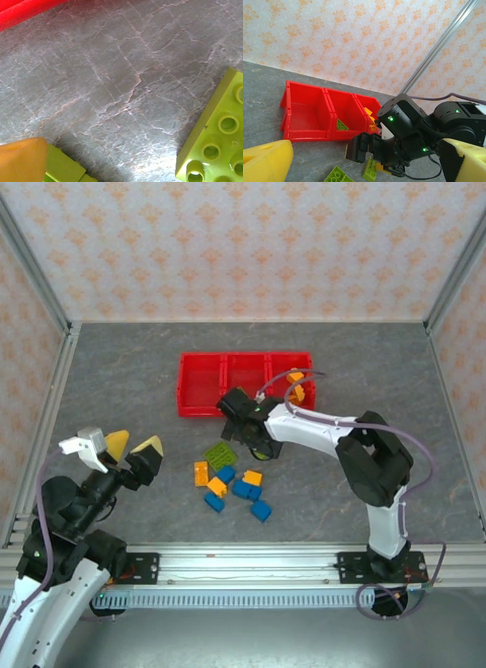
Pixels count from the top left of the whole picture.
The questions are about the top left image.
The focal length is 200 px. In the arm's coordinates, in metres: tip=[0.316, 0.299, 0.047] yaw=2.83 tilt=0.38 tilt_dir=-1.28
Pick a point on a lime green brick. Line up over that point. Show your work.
Lime green brick: at (231, 130)
Where the gripper would land: (162, 123)
Gap right in the picture ≈ 0.037 m
Gap up in the picture ≈ 0.006 m (measured parallel to the ground, though from here the point appears below the landing spot)
Picture right, in the arm's axes = (cos(yaw), sin(yaw)) = (cos(2.83), sin(2.83)) = (-0.952, 0.307)
Picture up, in the arm's axes = (-sin(yaw), cos(yaw)) = (-0.307, -0.952)
Move = gap right × picture right + gap up × picture up = 0.037 × (-0.952, 0.307) + 0.006 × (-0.307, -0.952) = (-0.037, 0.006) m
Target = tip + move = (0.316, 0.299) + (-0.037, 0.006) = (0.279, 0.305) m
Length of the move = √((-0.037)² + 0.006²) = 0.037 m
Already lined up (within 0.02 m)? 0.037 ≥ 0.02, so no
